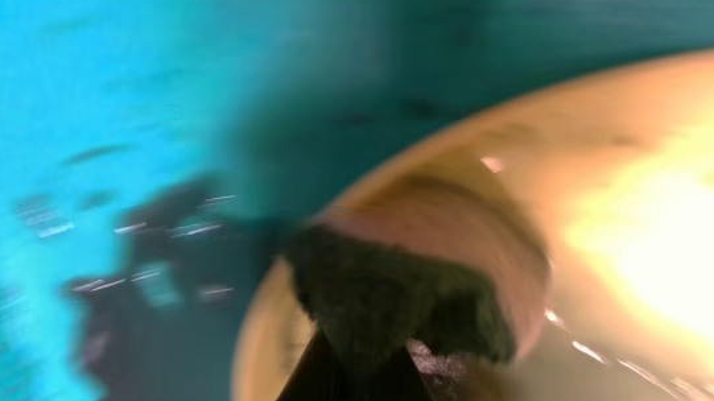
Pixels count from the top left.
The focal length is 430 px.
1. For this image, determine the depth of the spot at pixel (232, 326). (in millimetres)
122 mm, roughly.
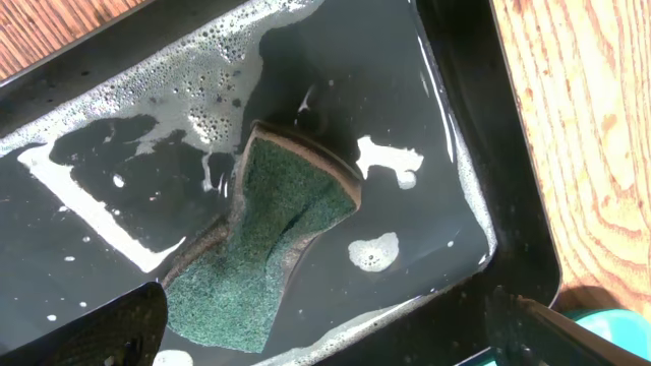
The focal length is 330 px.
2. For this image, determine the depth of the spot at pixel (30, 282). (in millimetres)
147 mm, roughly.
